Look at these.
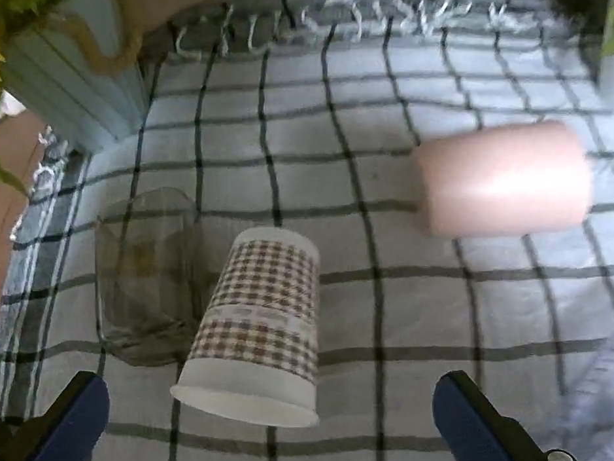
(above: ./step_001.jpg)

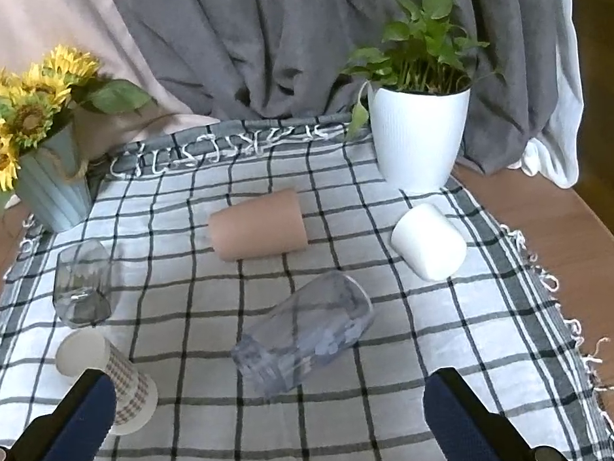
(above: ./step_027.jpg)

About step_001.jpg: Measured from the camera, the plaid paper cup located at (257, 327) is 17.6 cm away.
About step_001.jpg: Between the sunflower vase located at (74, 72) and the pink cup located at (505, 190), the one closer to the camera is the pink cup.
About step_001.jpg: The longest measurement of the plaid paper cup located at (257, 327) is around 10.1 cm.
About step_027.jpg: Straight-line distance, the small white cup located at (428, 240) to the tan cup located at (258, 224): 18.4 cm.
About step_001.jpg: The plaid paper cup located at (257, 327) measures 5.6 cm across.
